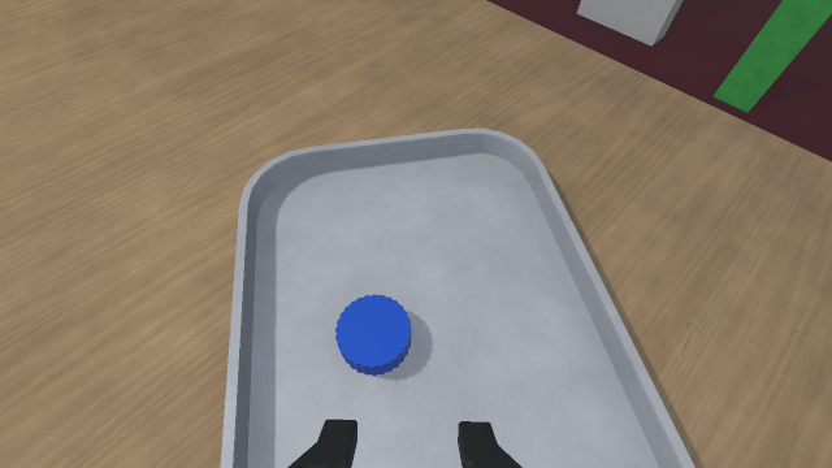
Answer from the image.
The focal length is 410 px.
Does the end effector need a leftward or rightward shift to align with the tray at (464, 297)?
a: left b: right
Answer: b
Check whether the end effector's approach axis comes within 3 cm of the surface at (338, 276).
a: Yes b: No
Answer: b
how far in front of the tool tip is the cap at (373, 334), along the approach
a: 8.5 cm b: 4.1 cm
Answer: a
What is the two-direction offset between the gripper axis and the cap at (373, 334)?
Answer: Left by 1.9 cm; up by 0.1 cm
